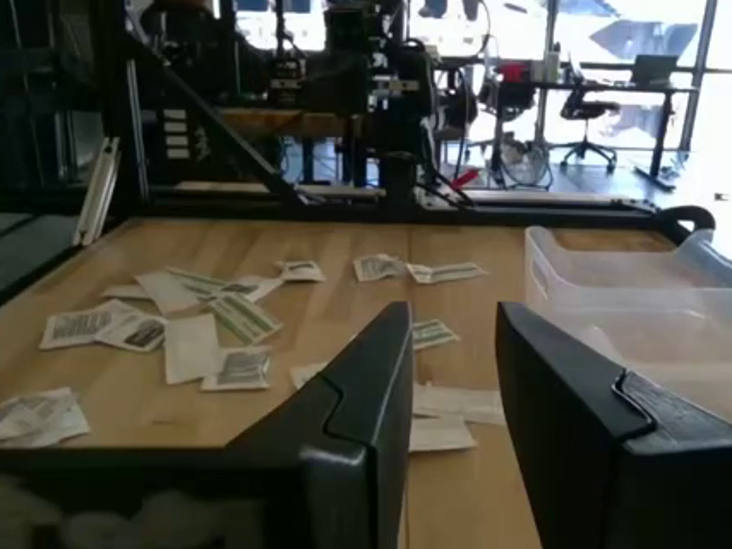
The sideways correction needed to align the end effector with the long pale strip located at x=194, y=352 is 18.4 centimetres left.
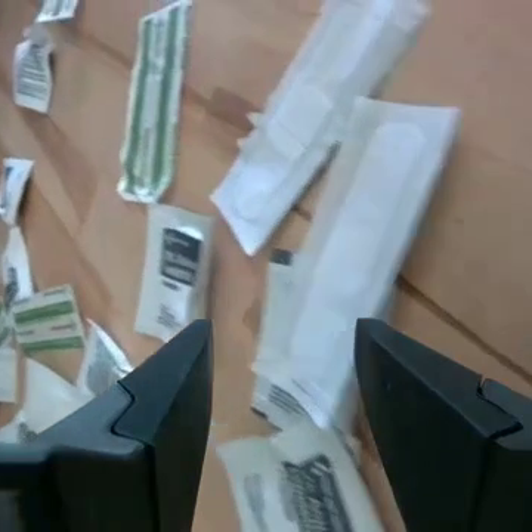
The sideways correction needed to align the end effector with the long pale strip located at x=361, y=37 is 2.2 centimetres right.
